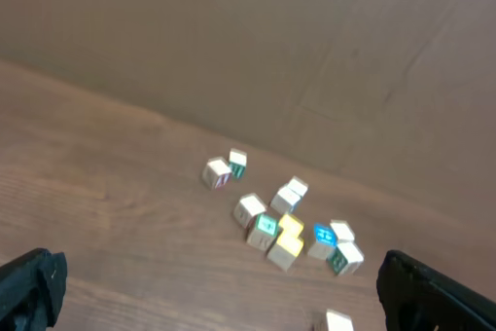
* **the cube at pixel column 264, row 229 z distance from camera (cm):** 41
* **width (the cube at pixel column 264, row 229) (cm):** 3
